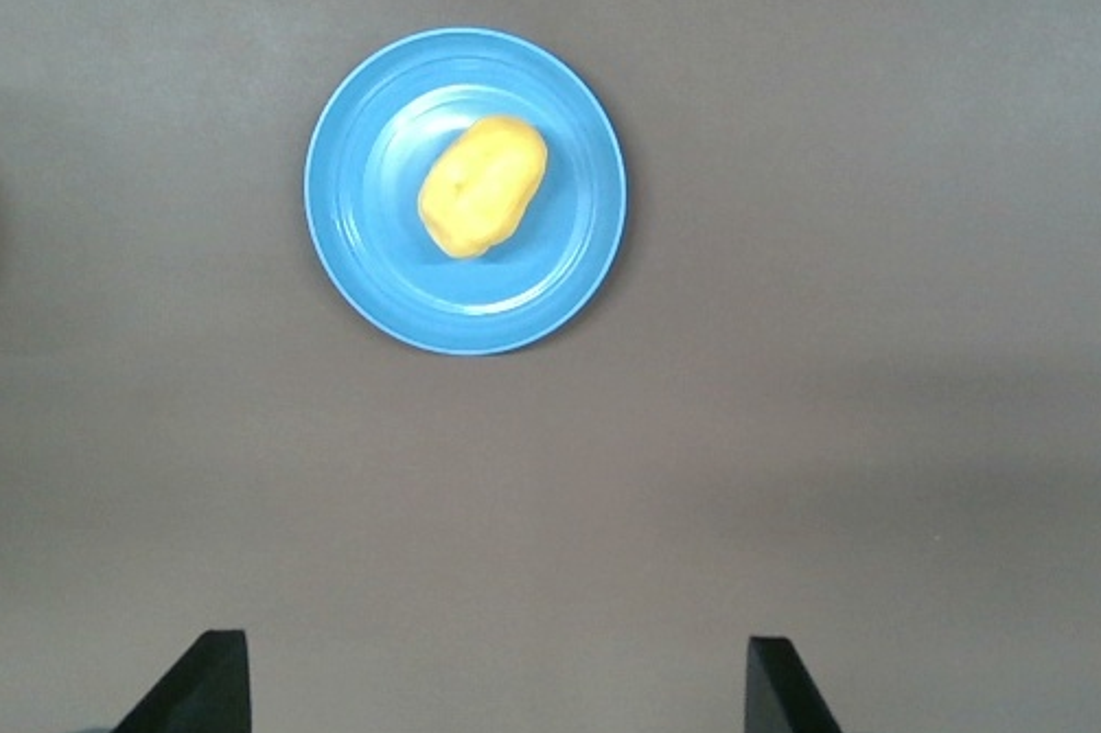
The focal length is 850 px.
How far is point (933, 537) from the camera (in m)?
0.577
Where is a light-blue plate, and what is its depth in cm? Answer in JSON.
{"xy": [432, 84], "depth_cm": 52.4}
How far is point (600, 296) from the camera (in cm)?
55.5
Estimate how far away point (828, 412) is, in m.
0.563
